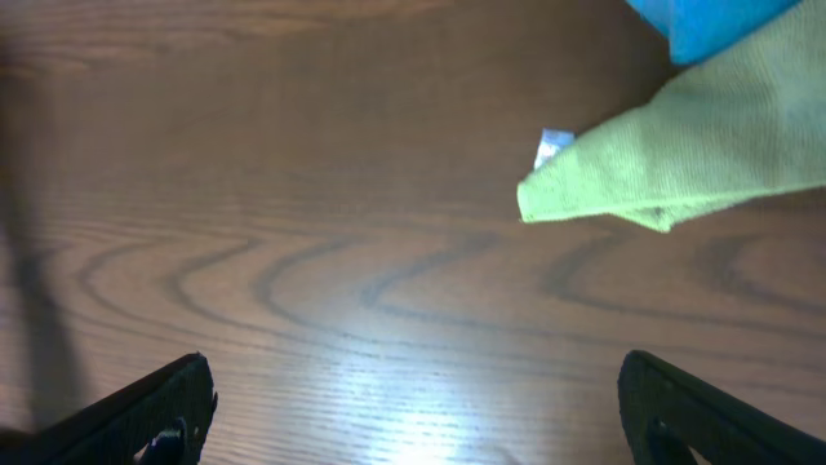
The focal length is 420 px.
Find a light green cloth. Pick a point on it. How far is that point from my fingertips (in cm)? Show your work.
Where the fingertips would meet: pixel (408, 384), depth ≈ 9.5 cm
Light green cloth: pixel (720, 146), depth ≈ 22.9 cm
Ahead = object depth - fingertip depth = 22.9 - 9.5 = 13.4 cm
Right of the fingertips ≈ 17.2 cm
Down from the fingertips ≈ -8.1 cm
Total distance = sqrt(ahead^2 + right^2 + down^2) = sqrt(13.4^2 + 17.2^2 + (-8.1)^2) = 23.3 cm
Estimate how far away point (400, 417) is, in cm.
31.7
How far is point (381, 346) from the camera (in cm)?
32.4
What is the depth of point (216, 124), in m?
0.376
